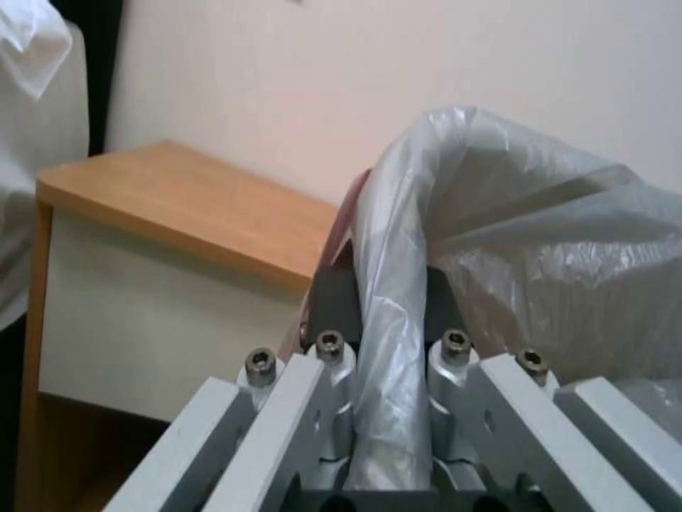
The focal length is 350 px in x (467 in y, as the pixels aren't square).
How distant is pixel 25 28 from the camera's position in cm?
32.7

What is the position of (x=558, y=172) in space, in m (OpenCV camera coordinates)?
(0.069, -0.020, 0.109)

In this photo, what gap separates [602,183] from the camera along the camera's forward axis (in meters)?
0.11

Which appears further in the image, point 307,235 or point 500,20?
point 500,20

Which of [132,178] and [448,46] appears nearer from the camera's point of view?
[132,178]

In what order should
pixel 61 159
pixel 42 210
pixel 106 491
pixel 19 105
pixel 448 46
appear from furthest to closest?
pixel 448 46 → pixel 106 491 → pixel 61 159 → pixel 19 105 → pixel 42 210

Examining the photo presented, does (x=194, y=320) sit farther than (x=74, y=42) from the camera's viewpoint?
No

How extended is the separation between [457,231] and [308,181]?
536mm

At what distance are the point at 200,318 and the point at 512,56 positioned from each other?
63.9cm

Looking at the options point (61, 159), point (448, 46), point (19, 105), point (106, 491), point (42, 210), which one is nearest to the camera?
point (42, 210)

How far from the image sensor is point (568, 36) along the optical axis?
647mm

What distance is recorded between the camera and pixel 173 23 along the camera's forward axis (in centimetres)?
55.5

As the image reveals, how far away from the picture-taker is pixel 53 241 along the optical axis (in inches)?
11.54

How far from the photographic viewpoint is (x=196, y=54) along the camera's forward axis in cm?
56.9

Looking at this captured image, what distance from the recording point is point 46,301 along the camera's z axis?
0.999ft

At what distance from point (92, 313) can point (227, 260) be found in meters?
0.13

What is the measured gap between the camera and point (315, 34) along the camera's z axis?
0.59m

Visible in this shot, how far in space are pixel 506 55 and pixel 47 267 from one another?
0.72 m

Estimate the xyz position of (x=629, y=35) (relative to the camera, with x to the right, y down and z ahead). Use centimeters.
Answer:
(55.5, -31.8, 66.0)

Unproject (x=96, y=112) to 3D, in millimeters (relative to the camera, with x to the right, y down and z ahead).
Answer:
(-391, -171, 548)

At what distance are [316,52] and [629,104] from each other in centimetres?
63.2

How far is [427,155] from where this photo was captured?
0.320ft

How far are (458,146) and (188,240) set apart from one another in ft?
0.83
